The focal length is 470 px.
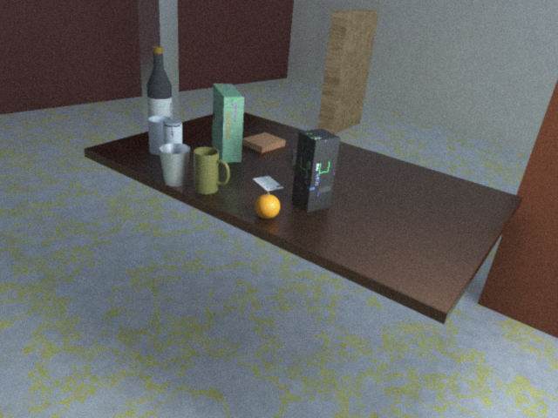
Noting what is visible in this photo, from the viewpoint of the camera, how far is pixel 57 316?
188.2cm

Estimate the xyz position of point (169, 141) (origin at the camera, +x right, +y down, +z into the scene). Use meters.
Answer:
(-0.312, -0.193, 1.343)

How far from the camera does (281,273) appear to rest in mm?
2262

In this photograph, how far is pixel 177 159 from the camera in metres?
1.230

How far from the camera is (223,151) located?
1429 mm

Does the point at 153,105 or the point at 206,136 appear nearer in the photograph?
the point at 153,105

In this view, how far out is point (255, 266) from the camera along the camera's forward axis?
2302 mm

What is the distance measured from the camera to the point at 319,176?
1.171 meters

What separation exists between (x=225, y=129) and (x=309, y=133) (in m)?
0.339

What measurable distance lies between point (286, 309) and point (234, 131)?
36.60 inches

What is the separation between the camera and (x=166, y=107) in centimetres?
149.1

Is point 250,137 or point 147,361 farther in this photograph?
point 147,361

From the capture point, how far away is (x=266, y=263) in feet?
7.643

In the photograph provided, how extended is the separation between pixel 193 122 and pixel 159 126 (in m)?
0.361

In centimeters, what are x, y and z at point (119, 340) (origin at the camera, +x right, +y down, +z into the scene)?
(-60.6, 50.3, 179.4)

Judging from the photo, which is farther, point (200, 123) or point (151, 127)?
point (200, 123)

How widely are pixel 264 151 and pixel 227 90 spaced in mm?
237
